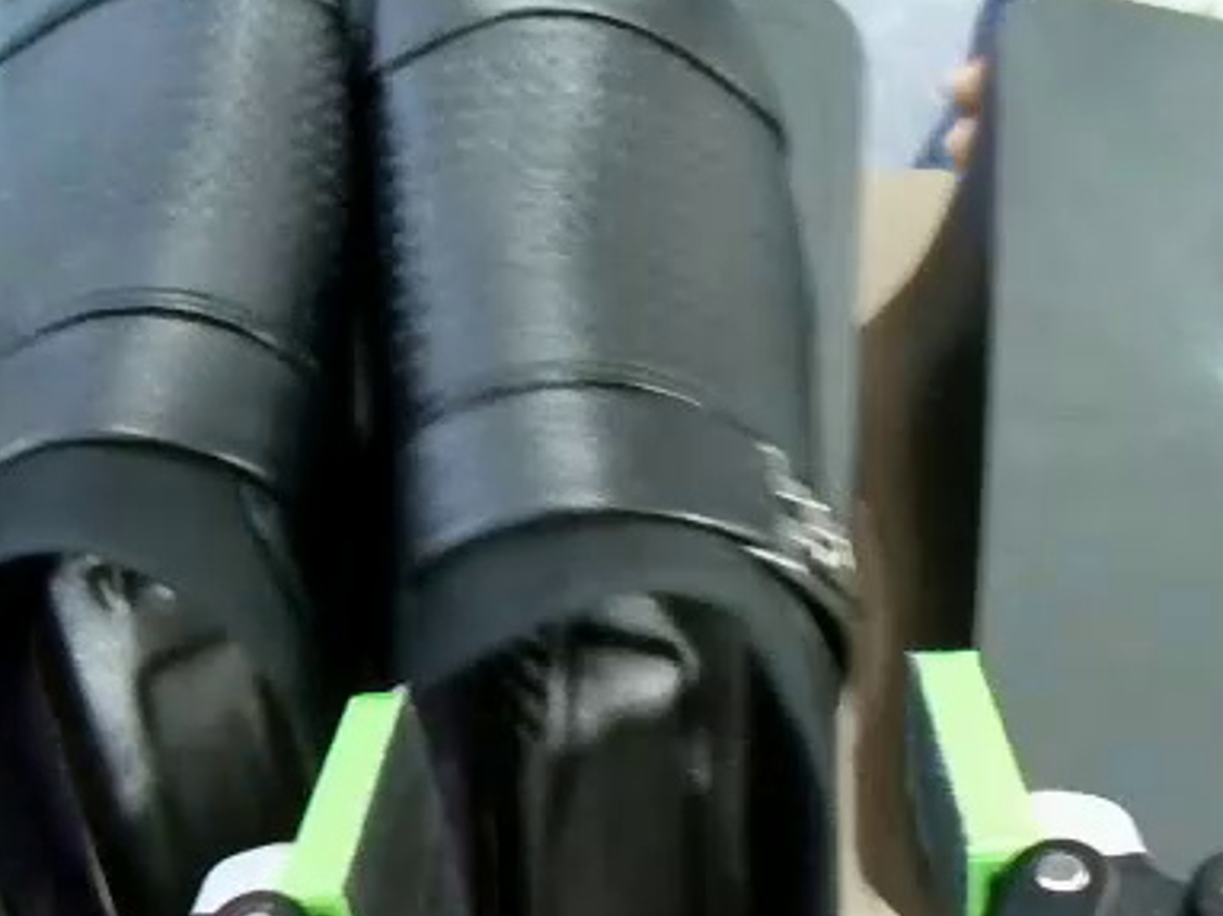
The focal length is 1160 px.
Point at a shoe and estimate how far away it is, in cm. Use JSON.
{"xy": [624, 563], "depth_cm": 15.3}
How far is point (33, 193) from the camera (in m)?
0.179
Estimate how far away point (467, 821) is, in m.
0.158
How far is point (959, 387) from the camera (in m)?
0.290
